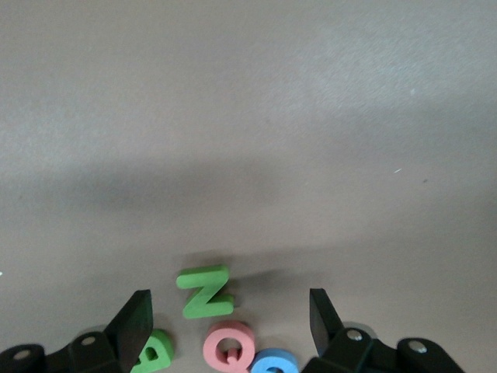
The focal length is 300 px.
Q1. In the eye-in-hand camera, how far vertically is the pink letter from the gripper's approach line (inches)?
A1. 2.1 inches down.

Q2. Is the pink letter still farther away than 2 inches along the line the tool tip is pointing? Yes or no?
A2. No.

